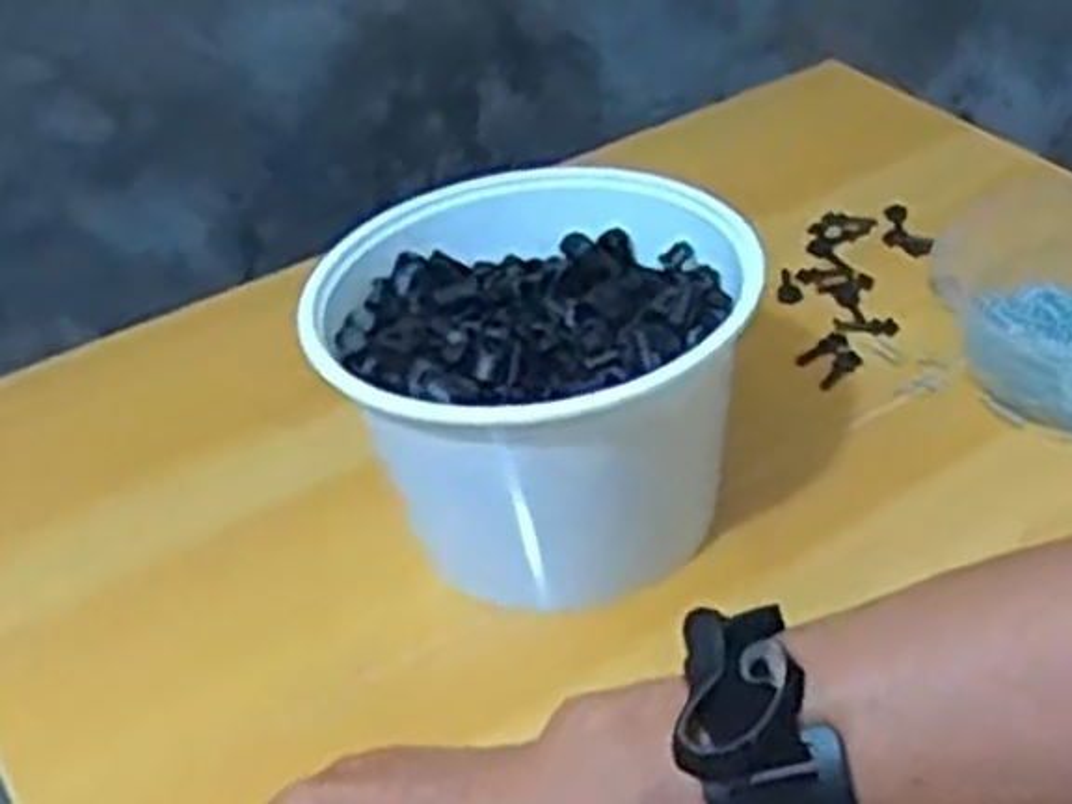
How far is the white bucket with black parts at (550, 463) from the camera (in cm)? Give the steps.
Opposite edges: (295, 307), (758, 307)
Physical size ≈ 18.3 cm
Apparent size = 758 - 295 = 463 px
Focal length ≈ 1450 px
Depth = focal length · physical size / apparent size = 1450 · 18.3 / 463 = 57.3 cm
